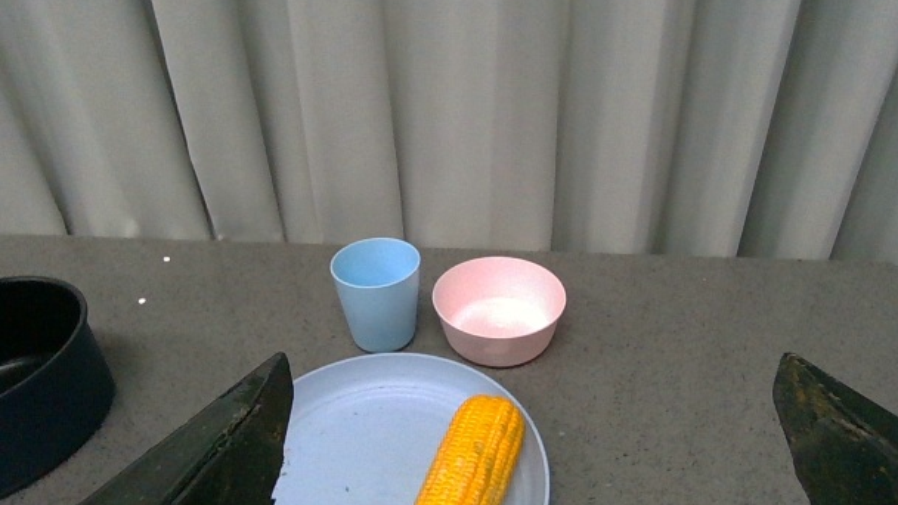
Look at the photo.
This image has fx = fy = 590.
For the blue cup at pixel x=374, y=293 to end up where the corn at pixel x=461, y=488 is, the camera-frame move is 7.4 centimeters right, 10.5 centimeters down and 13.1 centimeters back.
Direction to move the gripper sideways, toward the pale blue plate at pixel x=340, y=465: left.
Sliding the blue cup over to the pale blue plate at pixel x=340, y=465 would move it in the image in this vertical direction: down.
